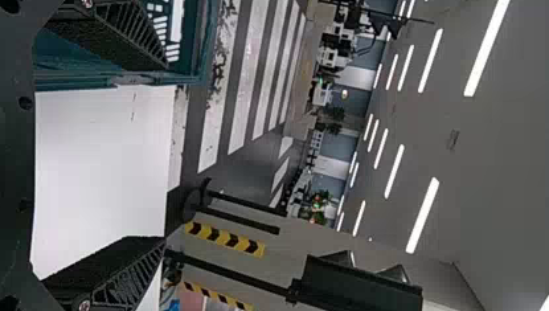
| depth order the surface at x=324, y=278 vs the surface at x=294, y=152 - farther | The surface at x=294, y=152 |
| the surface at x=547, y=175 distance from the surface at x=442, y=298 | 125 centimetres |
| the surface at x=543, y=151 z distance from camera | 218 centimetres |
